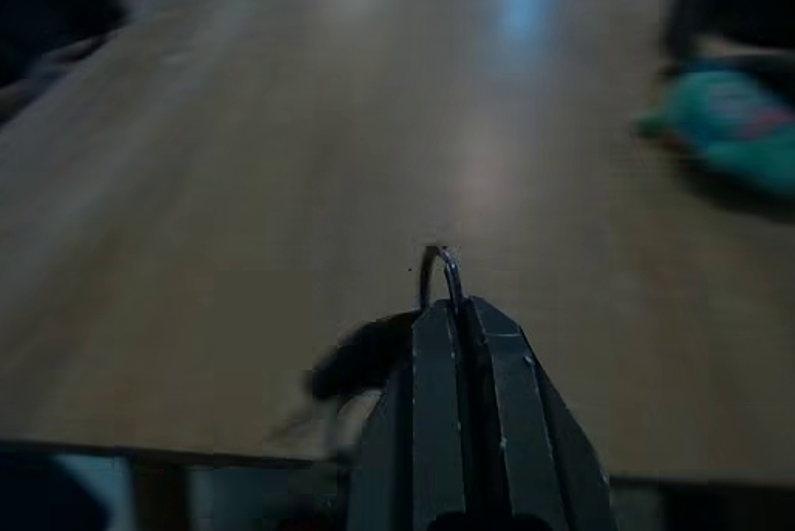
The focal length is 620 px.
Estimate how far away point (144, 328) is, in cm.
27.2
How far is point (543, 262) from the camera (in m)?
0.276
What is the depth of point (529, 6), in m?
0.546
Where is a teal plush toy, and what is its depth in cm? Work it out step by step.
Location: (718, 115)
Edges: (730, 174), (774, 96)
Size in pixels = √((774 − 730)² + (174 − 96)²) = 90 px
True size ≈ 4.3 cm
Depth = focal length × true size ÷ size in pixels = 620 × 4.3 ÷ 90 = 29.6 cm
